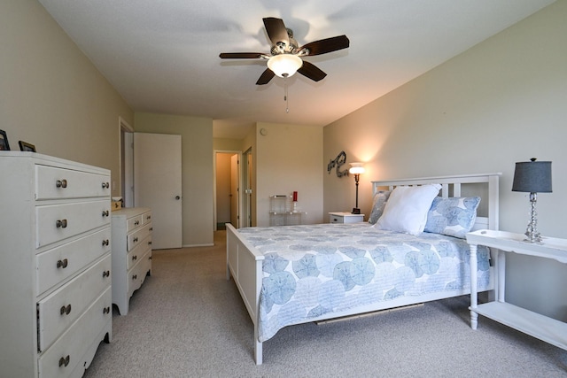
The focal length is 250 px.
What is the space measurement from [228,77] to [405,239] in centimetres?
259

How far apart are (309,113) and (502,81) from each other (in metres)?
2.75

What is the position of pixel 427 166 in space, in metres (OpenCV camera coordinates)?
(1.68, -0.26, 2.95)

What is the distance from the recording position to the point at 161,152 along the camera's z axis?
441 centimetres

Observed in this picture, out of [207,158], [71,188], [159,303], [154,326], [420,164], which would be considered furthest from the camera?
[207,158]

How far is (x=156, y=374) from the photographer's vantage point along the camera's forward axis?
1.46 metres

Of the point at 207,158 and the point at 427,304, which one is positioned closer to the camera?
the point at 427,304

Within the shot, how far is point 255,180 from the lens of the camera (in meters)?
5.11

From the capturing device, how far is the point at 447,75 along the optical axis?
8.79ft

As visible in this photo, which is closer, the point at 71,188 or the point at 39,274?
the point at 39,274

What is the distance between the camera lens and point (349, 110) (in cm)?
430

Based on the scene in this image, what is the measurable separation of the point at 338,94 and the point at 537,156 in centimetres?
227

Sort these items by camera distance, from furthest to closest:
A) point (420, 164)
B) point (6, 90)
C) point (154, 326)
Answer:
point (420, 164) > point (154, 326) > point (6, 90)

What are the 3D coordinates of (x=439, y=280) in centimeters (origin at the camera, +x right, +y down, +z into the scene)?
(122, 71, 198)

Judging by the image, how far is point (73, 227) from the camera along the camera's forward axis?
129 cm

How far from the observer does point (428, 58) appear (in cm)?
263

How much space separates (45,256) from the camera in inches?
41.9

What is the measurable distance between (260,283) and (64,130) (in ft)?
6.85

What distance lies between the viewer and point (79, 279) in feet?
4.36

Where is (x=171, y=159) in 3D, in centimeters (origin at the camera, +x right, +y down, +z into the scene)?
(-197, -52, 446)

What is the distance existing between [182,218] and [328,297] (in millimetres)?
3685

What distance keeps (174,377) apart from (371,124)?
3.78 m
